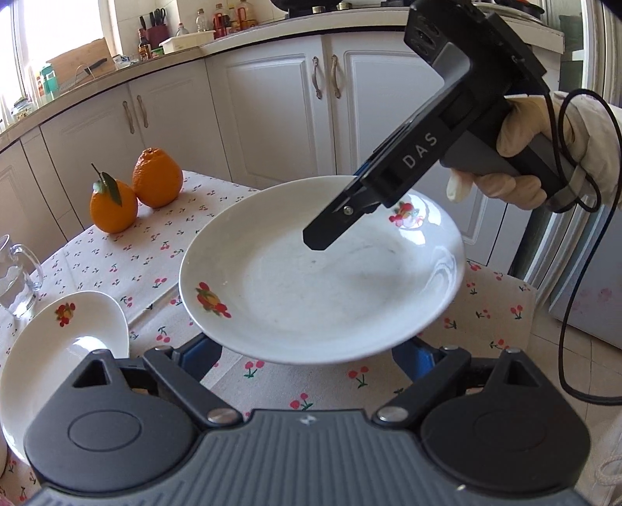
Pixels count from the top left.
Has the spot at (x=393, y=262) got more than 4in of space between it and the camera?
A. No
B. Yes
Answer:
B
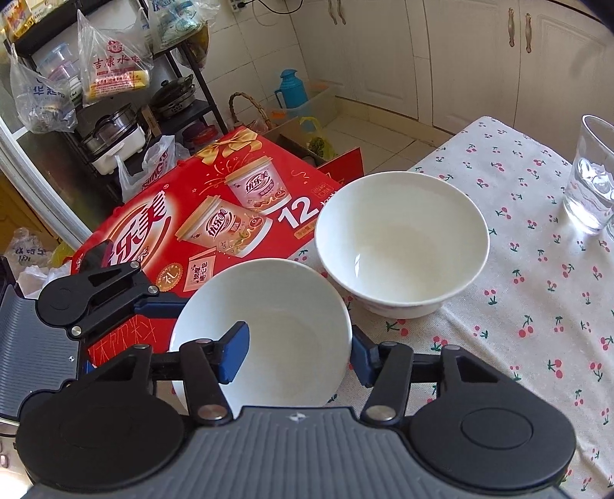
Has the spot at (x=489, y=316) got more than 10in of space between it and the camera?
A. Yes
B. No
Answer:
B
